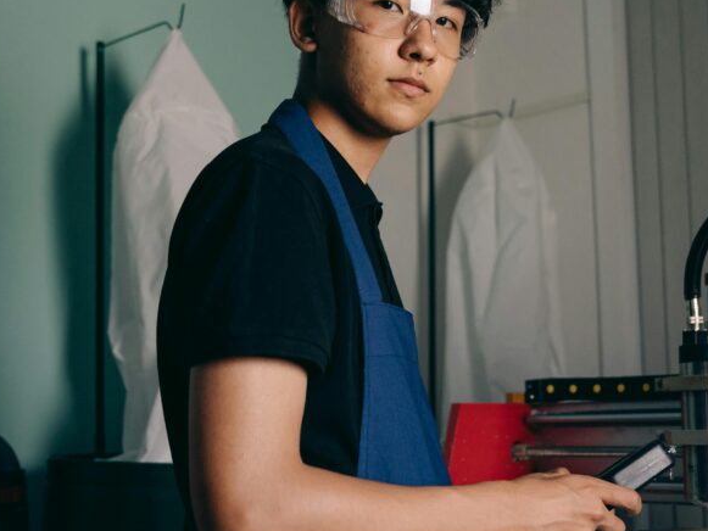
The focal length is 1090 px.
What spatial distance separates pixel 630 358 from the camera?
2745mm

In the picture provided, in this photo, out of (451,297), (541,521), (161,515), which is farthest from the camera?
(451,297)

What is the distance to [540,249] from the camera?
8.95 ft

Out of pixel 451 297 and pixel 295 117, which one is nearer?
pixel 295 117

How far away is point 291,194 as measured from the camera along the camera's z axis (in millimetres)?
888

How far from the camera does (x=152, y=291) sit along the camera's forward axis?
198 centimetres

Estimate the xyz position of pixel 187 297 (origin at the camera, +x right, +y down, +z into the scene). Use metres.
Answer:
(-0.13, 0.03, 0.86)

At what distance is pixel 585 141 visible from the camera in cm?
287

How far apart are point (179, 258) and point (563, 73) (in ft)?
7.27

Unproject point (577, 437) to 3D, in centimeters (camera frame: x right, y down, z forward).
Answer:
(34, 26, 163)

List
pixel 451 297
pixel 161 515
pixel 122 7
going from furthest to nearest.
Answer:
pixel 451 297, pixel 122 7, pixel 161 515

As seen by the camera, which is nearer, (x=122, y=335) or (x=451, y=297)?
(x=122, y=335)

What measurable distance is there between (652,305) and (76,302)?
1423mm

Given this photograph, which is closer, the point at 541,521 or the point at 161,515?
the point at 541,521

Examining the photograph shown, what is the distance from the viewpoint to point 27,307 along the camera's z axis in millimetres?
2125

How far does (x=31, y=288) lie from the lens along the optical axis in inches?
83.9

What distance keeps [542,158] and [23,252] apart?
145cm

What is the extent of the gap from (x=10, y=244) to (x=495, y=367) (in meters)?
1.16

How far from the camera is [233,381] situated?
2.67 feet

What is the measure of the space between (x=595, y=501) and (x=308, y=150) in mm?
430

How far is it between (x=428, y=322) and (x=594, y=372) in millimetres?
496

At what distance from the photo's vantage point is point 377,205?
1.13 meters

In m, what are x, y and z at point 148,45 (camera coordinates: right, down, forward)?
(-0.44, -0.47, 2.35)
